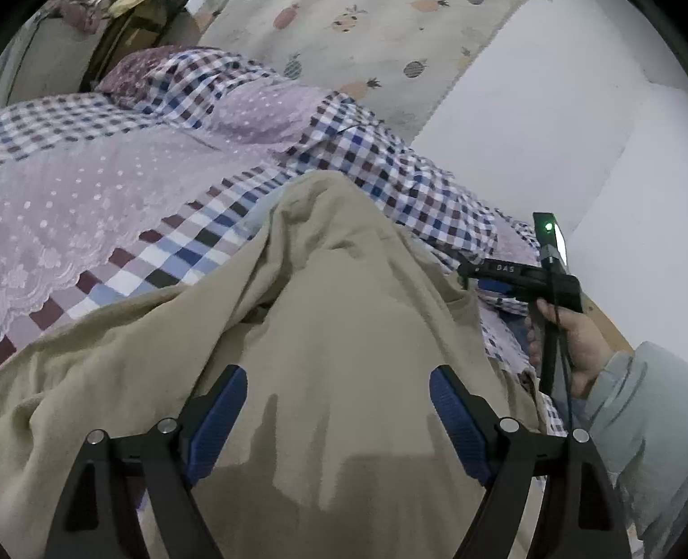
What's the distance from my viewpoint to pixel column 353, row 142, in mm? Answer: 593
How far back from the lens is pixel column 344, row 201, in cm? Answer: 28.9
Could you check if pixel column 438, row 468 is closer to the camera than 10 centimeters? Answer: no
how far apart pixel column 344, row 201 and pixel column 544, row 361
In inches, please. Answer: 11.2
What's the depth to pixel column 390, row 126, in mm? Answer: 989
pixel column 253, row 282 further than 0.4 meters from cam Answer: no
